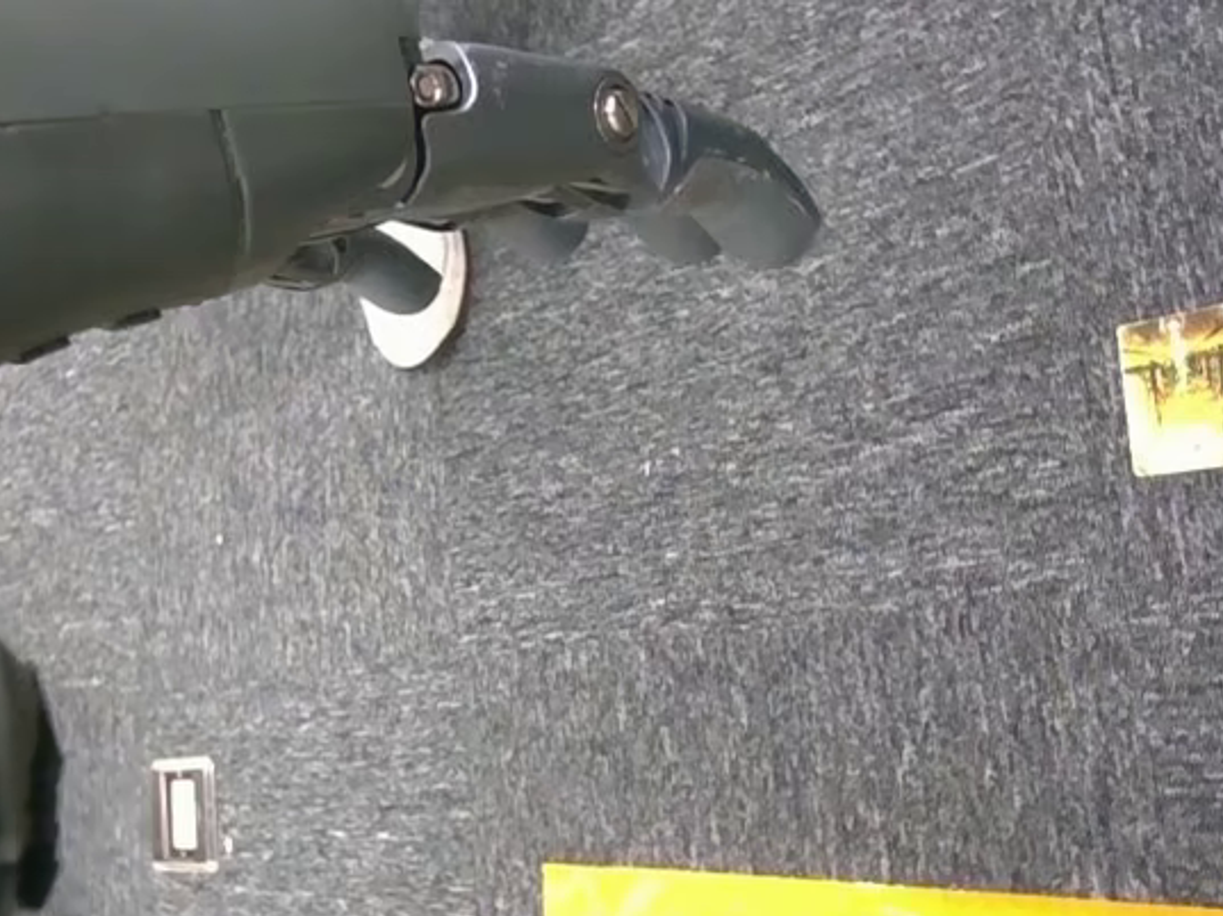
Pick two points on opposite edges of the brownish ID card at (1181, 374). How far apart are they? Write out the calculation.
Actual size: about 8.6 cm
Endpoints: (1174, 315), (1193, 471)
Apparent size = sqrt((1193 - 1174)^2 + (471 - 315)^2) = 157 px
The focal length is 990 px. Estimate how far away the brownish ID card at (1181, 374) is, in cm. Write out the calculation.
Depth = focal length * actual size / apparent size = 990 * 8.6 / 157 = 54.2 cm
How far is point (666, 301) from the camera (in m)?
0.731
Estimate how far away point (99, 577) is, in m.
1.202
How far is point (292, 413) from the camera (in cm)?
98.7
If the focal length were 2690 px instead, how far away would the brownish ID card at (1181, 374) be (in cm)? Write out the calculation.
Depth = focal length * actual size / apparent size = 2690 * 8.6 / 157 = 147.4 cm
